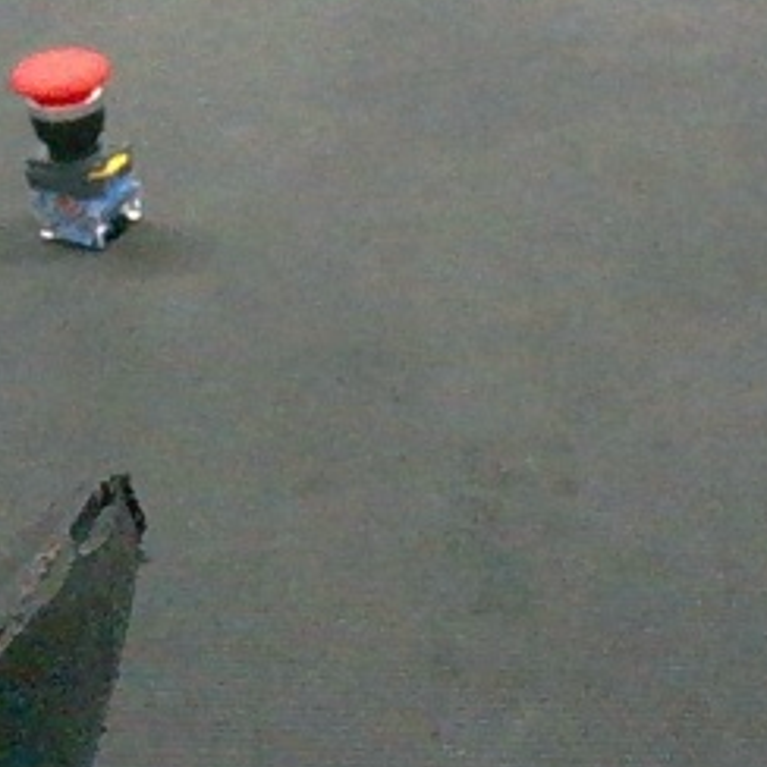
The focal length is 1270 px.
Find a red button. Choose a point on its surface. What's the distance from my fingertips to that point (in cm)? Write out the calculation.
Where the fingertips would meet: pixel (633, 517), depth: about 10.1 cm
Red button: pixel (64, 77), depth: about 50.9 cm
Ahead = object depth - fingertip depth = 50.9 - 10.1 = 40.8 cm
Right of the fingertips: about -19.3 cm
Down from the fingertips: about -8.5 cm
Straight-line distance = sqrt(ahead^2 + right^2 + down^2) = sqrt(40.8^2 + (-19.3)^2 + (-8.5)^2) = 45.9 cm
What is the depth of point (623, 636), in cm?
36.9
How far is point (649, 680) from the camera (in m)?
0.36
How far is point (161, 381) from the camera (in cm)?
46.7
